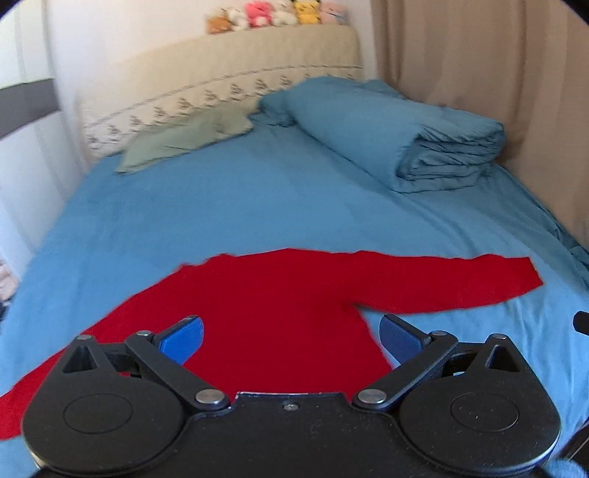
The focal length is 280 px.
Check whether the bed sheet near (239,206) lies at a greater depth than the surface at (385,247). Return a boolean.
true
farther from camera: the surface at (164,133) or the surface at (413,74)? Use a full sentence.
As for the surface at (164,133) and the surface at (413,74), the farther away is the surface at (164,133).
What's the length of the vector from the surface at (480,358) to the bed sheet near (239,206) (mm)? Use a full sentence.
The 3D distance between the surface at (480,358) and the bed sheet near (239,206) comes to 686 millimeters.
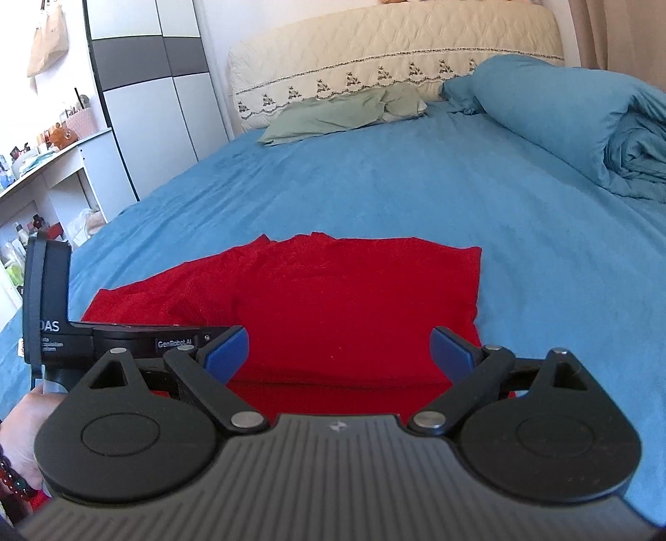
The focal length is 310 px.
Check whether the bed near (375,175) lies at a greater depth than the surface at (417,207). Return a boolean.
true
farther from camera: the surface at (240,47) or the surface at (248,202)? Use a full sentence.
As for the surface at (240,47) and the surface at (248,202), the farther away is the surface at (240,47).
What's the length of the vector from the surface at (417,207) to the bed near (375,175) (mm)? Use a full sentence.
The 3D distance between the surface at (417,207) and the bed near (375,175) comes to 176 millimeters.
